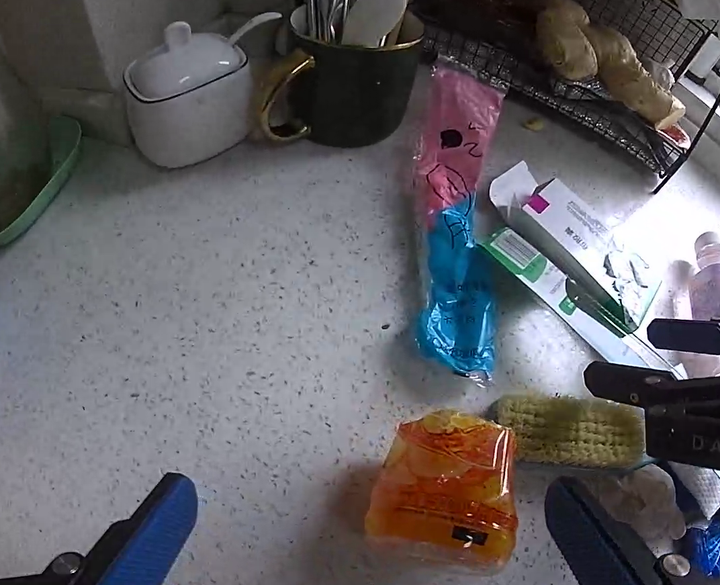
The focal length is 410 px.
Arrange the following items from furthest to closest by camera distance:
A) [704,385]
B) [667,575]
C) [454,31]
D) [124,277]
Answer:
[454,31] → [124,277] → [704,385] → [667,575]

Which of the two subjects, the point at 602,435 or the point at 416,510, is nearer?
the point at 416,510

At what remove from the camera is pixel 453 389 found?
0.682ft

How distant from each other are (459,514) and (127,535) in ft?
0.346

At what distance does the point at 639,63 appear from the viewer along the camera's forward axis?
0.260m

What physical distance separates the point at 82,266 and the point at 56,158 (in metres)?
0.097

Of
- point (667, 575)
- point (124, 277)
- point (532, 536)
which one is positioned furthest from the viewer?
point (124, 277)

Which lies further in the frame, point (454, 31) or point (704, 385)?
point (454, 31)

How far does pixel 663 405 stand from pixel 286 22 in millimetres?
289

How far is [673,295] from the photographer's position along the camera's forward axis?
0.265 m

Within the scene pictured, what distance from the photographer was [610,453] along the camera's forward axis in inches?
6.59

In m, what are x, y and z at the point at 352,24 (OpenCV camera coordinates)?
(-0.005, -0.156, 0.200)

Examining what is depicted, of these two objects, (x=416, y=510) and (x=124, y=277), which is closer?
(x=416, y=510)

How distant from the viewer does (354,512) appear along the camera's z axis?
0.563 feet

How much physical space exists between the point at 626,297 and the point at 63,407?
1.114 ft

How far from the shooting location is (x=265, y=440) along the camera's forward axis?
0.600 ft

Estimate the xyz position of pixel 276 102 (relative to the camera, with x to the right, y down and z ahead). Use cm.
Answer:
(-5.1, -12.0, 23.3)

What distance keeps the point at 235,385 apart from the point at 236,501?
5.8 centimetres

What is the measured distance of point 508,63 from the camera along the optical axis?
30.4cm

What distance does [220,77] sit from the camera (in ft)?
0.674

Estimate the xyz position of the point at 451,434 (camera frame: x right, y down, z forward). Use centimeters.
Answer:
(3.5, 5.3, 14.6)

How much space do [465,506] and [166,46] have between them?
0.283 metres

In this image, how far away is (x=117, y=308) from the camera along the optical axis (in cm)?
20.1
